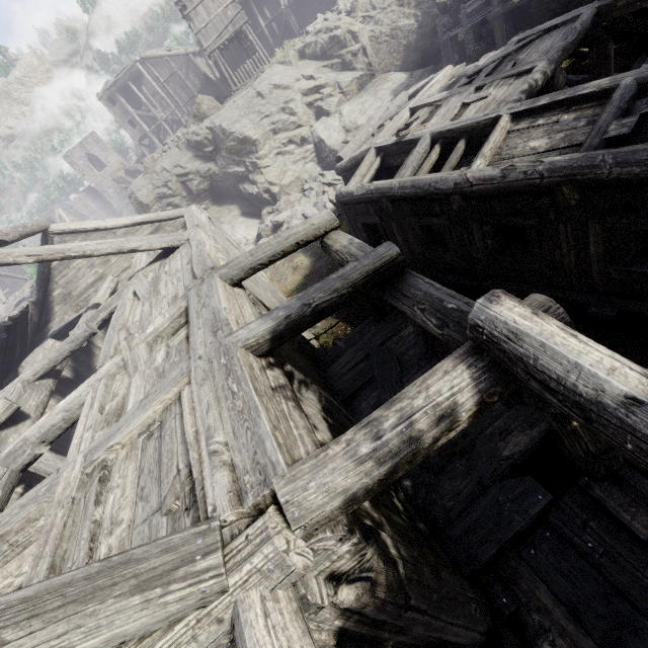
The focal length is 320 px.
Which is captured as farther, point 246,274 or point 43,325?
point 43,325

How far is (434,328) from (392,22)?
83.8 ft

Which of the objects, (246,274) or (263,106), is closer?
(246,274)

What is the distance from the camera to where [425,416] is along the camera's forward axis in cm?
217

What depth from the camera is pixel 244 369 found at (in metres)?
3.35

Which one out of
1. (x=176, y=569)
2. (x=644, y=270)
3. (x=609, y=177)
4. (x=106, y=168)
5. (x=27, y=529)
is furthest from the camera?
(x=106, y=168)

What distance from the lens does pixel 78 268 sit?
42.1ft

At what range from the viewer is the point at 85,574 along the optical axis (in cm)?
182

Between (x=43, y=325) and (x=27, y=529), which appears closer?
(x=27, y=529)

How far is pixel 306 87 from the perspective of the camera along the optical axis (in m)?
19.3

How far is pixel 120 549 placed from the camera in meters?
2.87

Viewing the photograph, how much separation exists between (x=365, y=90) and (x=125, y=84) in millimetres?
33670

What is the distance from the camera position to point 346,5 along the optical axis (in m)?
21.4

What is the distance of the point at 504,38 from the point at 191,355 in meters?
19.5

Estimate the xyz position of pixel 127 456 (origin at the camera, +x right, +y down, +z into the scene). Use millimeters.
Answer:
(-2336, 1568, 3844)

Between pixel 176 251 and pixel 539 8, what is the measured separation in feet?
64.4

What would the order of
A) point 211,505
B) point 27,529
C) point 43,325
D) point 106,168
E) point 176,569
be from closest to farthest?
1. point 176,569
2. point 211,505
3. point 27,529
4. point 43,325
5. point 106,168

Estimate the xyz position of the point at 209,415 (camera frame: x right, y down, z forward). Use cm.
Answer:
(-110, 88, 310)

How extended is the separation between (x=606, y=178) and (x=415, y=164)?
4.95 m

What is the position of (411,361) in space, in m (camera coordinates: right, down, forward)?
(1.64, 0.71, 6.08)

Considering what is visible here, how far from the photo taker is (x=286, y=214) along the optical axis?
1783cm

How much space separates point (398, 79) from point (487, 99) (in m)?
15.0

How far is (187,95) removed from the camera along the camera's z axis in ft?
132
